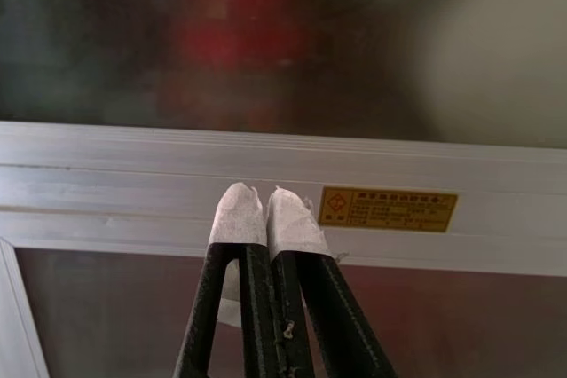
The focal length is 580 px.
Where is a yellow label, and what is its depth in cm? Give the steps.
Pixel: (387, 210)
Edge pixels: (318, 205), (453, 213)
Apparent size = √((453 - 318)² + (213 - 205)²) = 135 px
Real size ≈ 9.4 cm
Distance from the camera = focal length · real size / apparent size = 580 · 9.4 / 135 = 40.4 cm
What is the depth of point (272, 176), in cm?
39.1
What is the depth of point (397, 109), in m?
0.36
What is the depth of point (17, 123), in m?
0.39
